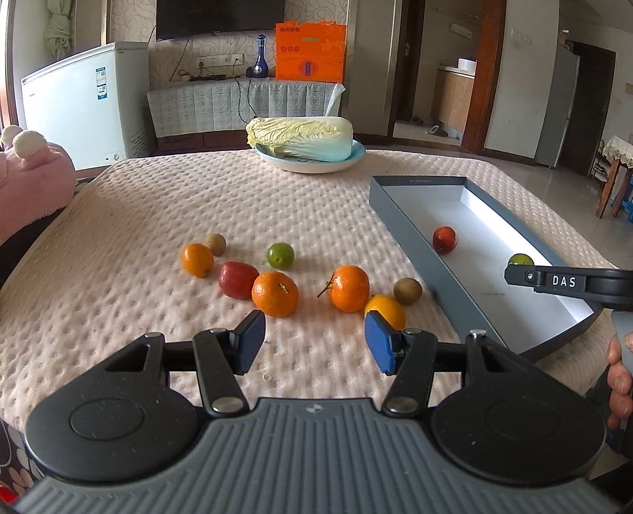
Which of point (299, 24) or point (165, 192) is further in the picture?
point (299, 24)

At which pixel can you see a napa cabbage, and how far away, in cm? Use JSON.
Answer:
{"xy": [300, 134], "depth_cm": 48.5}

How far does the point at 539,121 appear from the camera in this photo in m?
2.227

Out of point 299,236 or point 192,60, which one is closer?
point 299,236

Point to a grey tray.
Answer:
(411,221)

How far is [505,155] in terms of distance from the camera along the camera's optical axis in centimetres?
244.9

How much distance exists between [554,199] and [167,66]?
10.667 feet

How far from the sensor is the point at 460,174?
22.05 inches

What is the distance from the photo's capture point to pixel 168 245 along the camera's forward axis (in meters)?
0.311

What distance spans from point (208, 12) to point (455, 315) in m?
2.217

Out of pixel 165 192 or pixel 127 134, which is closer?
pixel 165 192

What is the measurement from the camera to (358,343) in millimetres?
225

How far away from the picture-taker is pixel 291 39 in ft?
4.531

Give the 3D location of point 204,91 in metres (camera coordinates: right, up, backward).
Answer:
(-0.665, 0.938, -1.503)

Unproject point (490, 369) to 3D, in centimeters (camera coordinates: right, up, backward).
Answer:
(5.5, -3.8, -7.6)

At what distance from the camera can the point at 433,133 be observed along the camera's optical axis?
9.414 ft

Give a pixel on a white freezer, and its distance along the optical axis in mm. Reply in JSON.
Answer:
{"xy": [85, 102], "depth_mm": 1164}

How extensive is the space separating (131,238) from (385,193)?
0.320 meters

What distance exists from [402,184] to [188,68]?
2063 mm

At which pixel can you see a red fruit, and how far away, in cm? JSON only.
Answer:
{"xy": [237, 278], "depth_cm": 24.3}

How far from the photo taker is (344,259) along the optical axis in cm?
31.0

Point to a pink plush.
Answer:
(27, 186)
